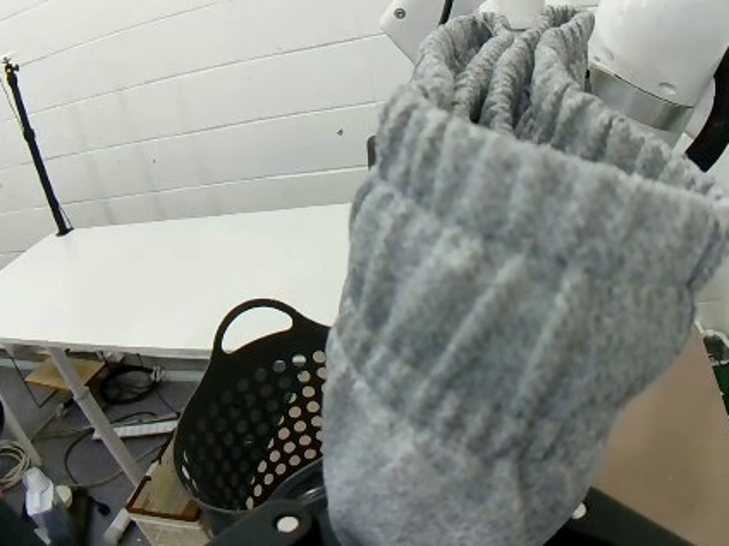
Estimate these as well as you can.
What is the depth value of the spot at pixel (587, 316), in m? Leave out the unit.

0.066

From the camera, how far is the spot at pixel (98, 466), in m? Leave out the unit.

2.095

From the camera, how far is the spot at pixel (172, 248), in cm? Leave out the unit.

145.3

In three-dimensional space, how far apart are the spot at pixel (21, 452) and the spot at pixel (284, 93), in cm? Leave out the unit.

170.8

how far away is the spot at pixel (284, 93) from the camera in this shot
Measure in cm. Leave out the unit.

170.7

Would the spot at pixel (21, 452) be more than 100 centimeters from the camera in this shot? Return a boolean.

true

